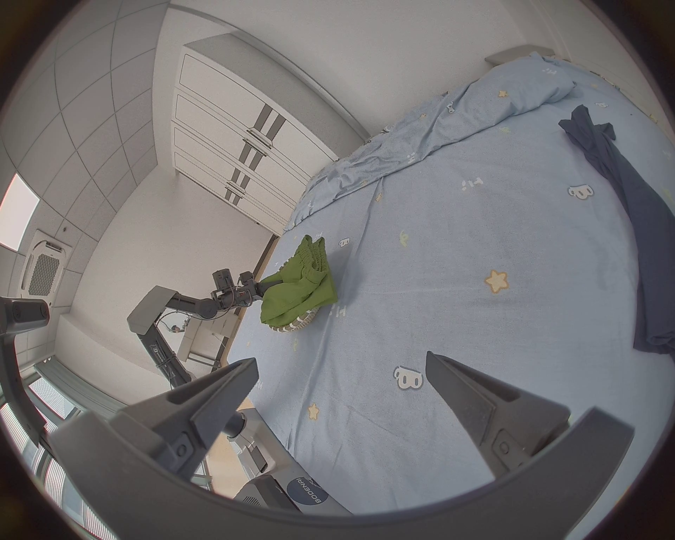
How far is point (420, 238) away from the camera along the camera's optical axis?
0.370m

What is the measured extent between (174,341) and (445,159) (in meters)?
3.951

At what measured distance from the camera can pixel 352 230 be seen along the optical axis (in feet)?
1.955

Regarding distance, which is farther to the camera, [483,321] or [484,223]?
[484,223]

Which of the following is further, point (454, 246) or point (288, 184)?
point (288, 184)

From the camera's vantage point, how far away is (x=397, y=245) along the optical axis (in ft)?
1.352

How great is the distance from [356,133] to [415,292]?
163.2 centimetres

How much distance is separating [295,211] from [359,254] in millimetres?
917

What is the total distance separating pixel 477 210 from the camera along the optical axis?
0.950 feet

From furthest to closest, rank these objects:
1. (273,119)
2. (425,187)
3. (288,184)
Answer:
(288,184) > (273,119) > (425,187)

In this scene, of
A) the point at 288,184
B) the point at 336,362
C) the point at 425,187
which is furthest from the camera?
the point at 288,184

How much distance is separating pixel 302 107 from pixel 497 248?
1.474m

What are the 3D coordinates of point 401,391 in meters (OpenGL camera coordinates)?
(0.101, -0.187, -0.244)

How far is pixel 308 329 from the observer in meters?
0.500

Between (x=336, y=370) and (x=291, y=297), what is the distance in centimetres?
20.4

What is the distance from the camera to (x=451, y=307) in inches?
10.03

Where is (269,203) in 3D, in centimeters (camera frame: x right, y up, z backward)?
(-75.3, 75.7, -191.6)

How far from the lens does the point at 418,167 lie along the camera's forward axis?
0.498 m

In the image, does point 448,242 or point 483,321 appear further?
point 448,242

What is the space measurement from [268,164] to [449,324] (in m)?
1.716

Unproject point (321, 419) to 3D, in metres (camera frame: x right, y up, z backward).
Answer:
(-0.032, -0.308, -0.313)

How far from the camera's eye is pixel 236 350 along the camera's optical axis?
0.883 meters

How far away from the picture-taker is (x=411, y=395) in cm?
23.0
